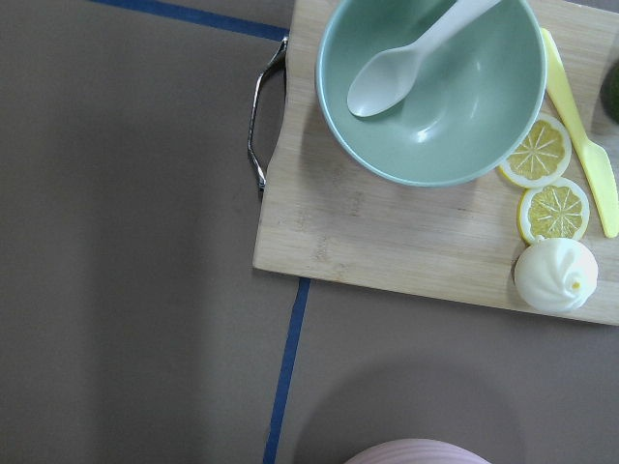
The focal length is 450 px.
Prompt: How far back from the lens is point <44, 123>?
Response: 33.2 centimeters

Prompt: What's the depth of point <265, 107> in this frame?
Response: 33.9 centimeters

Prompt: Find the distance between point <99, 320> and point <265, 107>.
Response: 21.0 centimeters

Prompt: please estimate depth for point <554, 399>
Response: 37.8 centimeters

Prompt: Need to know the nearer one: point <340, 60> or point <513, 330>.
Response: Point <340, 60>

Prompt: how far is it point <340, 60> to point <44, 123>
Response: 22.3 centimeters

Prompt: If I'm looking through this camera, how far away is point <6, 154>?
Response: 33.4 centimeters

